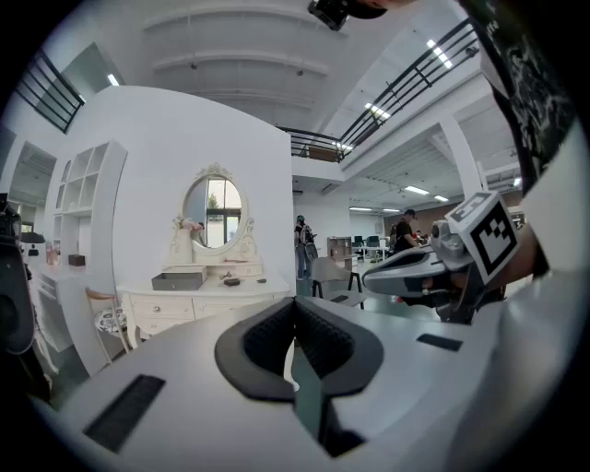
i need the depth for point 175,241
Maybe 2.8 feet.
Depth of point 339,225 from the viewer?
Depth: 15.3 feet.
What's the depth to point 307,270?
Roughly 10.7 feet from the viewpoint.
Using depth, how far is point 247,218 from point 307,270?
The distance is about 8.4 feet.
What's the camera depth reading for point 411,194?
Looks like 14.3 feet.
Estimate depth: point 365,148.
Approximately 8.0 feet.
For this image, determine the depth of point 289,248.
Looks like 3.7 feet.
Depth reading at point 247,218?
About 3.3 feet from the camera.
